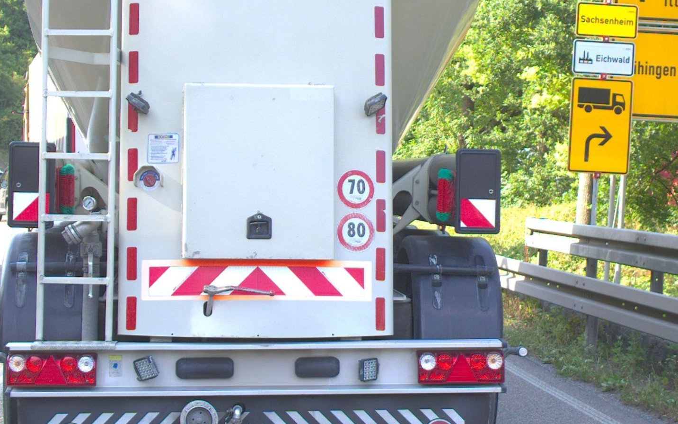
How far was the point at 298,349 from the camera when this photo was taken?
385 inches

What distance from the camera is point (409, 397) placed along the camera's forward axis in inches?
308

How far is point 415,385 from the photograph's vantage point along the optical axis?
787 cm

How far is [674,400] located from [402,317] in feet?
12.7

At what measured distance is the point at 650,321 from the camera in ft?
39.7

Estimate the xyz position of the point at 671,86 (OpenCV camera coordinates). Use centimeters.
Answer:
(351, -131, 1718)

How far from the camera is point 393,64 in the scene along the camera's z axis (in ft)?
26.4

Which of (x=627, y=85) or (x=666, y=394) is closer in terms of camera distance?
(x=666, y=394)

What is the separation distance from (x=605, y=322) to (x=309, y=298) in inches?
251

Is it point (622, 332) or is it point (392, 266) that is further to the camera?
point (622, 332)

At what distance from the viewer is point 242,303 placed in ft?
25.5

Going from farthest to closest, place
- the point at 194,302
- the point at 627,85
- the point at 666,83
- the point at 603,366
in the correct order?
the point at 666,83 → the point at 627,85 → the point at 603,366 → the point at 194,302

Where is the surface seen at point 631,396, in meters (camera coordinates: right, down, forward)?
(2.09, 1.31, 11.60)

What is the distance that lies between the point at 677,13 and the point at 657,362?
6.17m

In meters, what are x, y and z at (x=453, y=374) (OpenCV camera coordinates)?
(0.55, 0.78, 7.83)

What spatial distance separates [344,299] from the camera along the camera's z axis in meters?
7.83

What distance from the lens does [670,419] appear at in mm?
10568

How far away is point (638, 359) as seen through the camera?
1248 cm

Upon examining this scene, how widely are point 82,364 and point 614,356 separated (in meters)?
6.74

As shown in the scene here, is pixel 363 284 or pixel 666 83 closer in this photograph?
pixel 363 284

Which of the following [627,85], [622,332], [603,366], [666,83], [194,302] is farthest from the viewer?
[666,83]

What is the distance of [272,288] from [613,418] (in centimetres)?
387

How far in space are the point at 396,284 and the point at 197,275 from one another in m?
0.97
